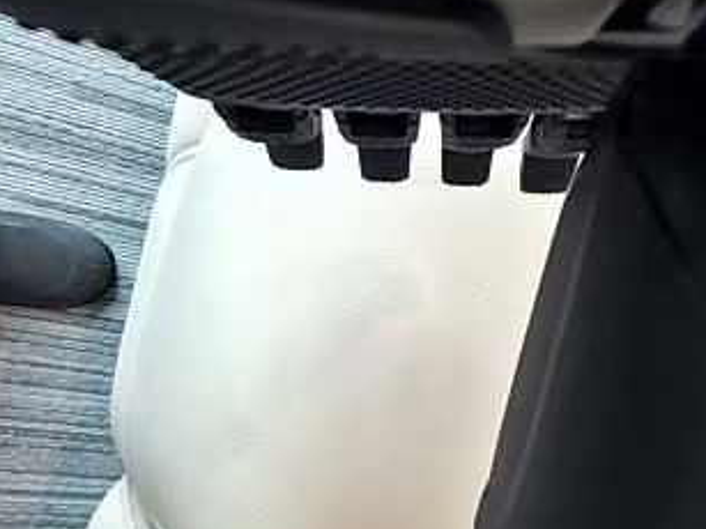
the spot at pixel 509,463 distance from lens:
2.7 in.
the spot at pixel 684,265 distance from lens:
1.8 in.
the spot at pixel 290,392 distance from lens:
9.7 in.
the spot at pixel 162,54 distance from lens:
2.6 in.
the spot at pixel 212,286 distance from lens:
10.2 in.
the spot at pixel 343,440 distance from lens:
9.7 in.
